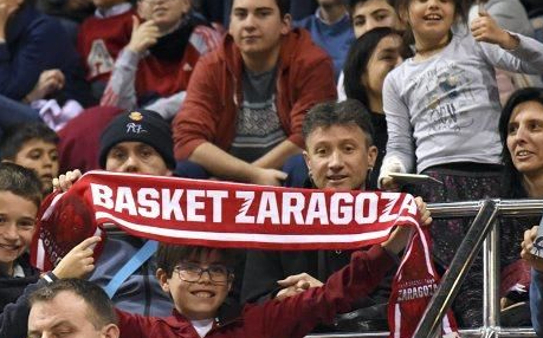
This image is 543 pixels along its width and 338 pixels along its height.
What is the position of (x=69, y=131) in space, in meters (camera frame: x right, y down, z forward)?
(-0.95, -0.18, 17.10)

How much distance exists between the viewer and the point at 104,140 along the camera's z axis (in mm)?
14808

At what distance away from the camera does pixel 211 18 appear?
67.2 feet

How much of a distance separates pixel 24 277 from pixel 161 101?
507cm

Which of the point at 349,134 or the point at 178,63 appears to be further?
the point at 178,63

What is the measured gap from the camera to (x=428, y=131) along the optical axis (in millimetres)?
14184

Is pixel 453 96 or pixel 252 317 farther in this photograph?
pixel 453 96

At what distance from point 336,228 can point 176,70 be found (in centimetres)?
635

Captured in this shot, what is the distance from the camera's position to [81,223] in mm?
12324

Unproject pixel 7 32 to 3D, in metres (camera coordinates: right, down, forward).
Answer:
(-1.35, -0.70, 18.58)

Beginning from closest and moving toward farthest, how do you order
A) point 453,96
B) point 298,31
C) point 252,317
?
point 252,317 < point 453,96 < point 298,31

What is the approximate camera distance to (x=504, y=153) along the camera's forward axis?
13.6 meters

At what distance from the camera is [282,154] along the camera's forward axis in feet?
51.6

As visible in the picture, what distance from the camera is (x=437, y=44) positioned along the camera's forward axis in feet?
47.7

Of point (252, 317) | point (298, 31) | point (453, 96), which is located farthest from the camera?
point (298, 31)

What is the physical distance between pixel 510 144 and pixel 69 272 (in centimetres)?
230

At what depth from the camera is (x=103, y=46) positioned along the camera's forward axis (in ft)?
63.1

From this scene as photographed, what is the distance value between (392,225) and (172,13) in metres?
6.69

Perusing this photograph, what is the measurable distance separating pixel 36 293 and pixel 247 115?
17.6 feet

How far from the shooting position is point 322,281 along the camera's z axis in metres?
12.9

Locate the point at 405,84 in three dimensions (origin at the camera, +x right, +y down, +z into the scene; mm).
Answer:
(529, -334, 14394)

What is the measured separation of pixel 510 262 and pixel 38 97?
18.9 feet

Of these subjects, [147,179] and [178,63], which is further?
[178,63]
